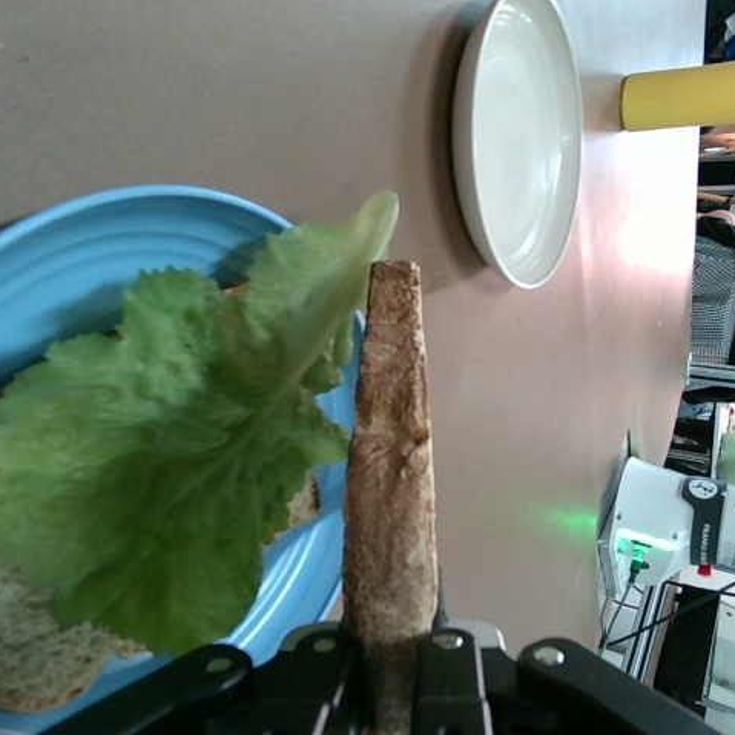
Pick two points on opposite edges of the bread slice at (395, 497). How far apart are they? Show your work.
Physical size ≈ 1.9 cm
Opposite edges: (346, 497), (433, 497)
Size in pixels = 433 - 346 = 87 px
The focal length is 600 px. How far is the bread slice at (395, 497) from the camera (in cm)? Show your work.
Distance = focal length × physical size / size in pixels = 600 × 1.9 / 87 = 13.1 cm
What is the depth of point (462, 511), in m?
0.447
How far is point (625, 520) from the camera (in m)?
0.860
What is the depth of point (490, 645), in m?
0.129
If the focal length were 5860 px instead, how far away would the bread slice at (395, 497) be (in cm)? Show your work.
Distance = focal length × physical size / size in pixels = 5860 × 1.9 / 87 = 128.0 cm
